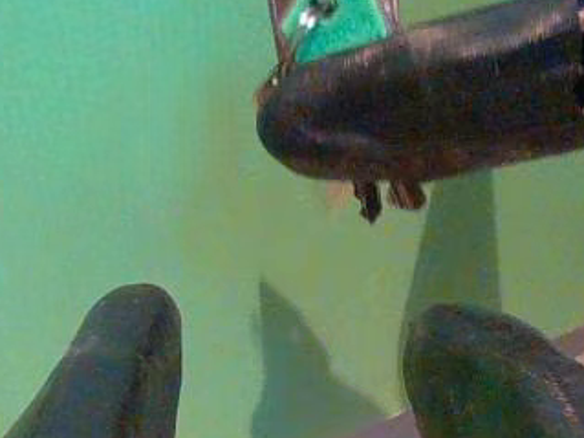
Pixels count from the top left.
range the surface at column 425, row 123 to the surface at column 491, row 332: 5.5 cm
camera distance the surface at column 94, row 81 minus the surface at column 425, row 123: 3.8 cm
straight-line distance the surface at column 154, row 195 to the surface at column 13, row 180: 3.7 cm
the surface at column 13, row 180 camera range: 16.9 cm
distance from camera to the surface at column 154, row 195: 19.3 cm
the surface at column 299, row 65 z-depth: 14.1 cm
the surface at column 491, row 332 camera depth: 8.6 cm
